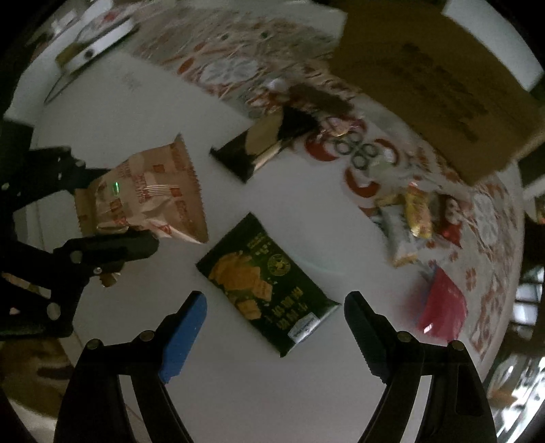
**Question:** For the green cracker packet at column 269, row 289 to end up at the red pouch at column 443, row 316, does it shift right or left? Format: JSON
**Answer:** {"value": "right"}

**Question:** Is the green cracker packet at column 269, row 289 less than 9.8cm wide from edge to edge? Format: JSON
**Answer:** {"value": true}

